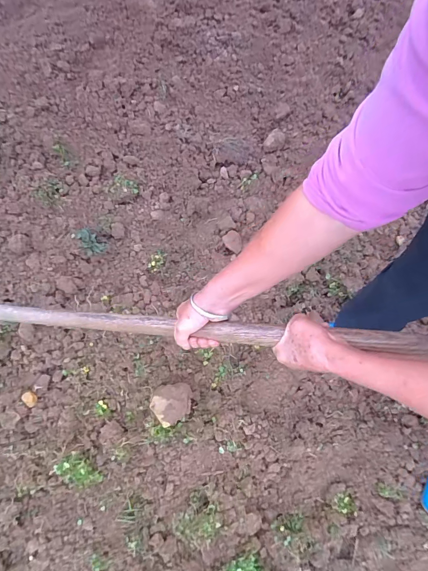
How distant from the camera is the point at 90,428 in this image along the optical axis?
3.029 ft

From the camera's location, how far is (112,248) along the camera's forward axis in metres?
1.055

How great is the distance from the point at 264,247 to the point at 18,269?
879 mm

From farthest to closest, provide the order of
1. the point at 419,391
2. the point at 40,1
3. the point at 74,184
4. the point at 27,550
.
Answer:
the point at 40,1, the point at 74,184, the point at 27,550, the point at 419,391

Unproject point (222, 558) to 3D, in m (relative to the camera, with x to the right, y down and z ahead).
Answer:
(0.022, 0.676, 0.842)

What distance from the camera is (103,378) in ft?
3.124

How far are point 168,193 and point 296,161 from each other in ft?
1.413

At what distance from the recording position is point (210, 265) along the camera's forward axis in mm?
1030

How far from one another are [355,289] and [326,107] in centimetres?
68.0

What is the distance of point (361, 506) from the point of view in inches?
34.55

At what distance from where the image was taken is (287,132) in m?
1.155

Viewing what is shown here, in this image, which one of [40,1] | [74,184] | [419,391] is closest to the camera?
[419,391]

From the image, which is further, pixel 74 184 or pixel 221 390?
pixel 74 184

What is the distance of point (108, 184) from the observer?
1.078 meters

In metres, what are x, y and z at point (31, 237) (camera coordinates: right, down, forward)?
(-0.528, -0.137, 1.028)

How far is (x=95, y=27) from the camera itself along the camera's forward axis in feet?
4.044

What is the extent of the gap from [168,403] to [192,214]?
552 mm

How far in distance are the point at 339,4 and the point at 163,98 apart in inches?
32.00

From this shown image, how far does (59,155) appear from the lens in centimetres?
110.9

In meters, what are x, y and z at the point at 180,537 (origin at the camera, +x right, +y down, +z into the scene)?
(-0.083, 0.635, 0.862)

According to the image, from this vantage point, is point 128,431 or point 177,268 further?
point 177,268

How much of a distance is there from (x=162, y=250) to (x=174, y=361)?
1.090ft
